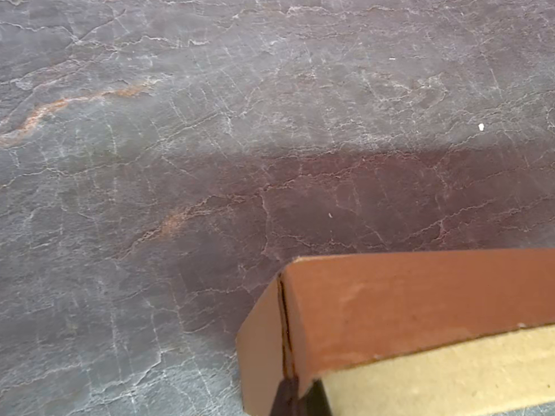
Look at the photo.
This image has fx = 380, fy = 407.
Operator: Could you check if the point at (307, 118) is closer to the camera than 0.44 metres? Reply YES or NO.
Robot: YES.
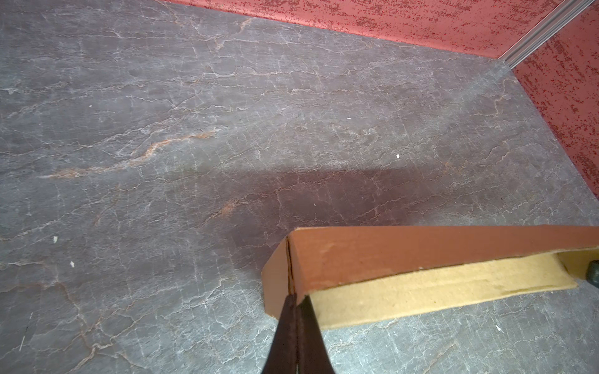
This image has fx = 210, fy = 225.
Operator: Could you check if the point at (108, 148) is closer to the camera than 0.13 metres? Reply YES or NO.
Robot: NO.
